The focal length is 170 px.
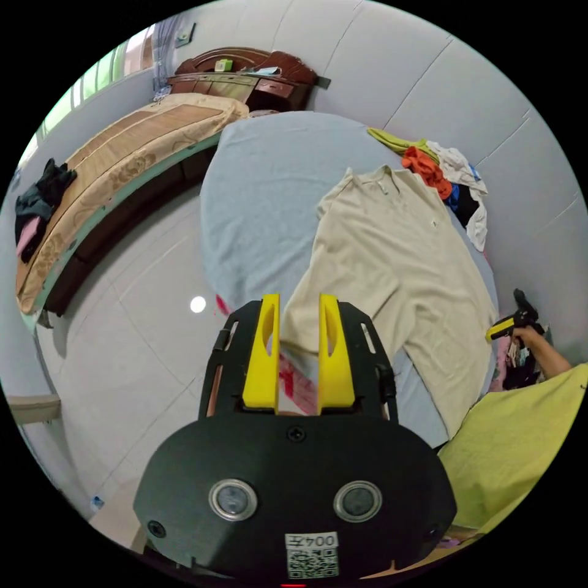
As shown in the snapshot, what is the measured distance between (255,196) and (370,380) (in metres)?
0.338

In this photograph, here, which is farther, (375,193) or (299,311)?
(375,193)

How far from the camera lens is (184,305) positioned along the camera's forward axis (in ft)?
3.329

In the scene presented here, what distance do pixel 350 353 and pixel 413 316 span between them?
289 mm

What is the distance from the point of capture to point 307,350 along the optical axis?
0.784ft

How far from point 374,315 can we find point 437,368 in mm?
231

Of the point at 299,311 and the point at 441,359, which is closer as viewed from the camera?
the point at 299,311

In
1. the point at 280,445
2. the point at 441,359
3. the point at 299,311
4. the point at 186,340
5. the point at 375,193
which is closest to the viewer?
the point at 280,445

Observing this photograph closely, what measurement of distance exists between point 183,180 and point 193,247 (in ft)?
2.420

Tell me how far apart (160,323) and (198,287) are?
0.363 meters

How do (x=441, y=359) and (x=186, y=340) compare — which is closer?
(x=441, y=359)

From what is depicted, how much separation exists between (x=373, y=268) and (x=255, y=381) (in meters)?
0.307

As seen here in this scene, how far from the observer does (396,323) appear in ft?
0.942

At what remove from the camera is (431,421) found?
267 mm

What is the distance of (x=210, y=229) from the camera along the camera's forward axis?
0.248 m

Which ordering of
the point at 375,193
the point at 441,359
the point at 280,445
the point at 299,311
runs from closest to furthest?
the point at 280,445 → the point at 299,311 → the point at 441,359 → the point at 375,193

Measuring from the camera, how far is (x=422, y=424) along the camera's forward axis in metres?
0.259

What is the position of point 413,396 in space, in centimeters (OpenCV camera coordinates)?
(23.3, 19.3, 26.9)

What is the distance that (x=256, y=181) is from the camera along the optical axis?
0.981 ft

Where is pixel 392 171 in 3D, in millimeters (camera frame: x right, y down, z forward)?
(335, -453, 450)

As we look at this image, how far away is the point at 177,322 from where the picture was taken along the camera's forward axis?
0.978 meters

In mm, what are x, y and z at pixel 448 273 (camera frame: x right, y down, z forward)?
(468, -83, 409)

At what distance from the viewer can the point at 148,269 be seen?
97.9 centimetres
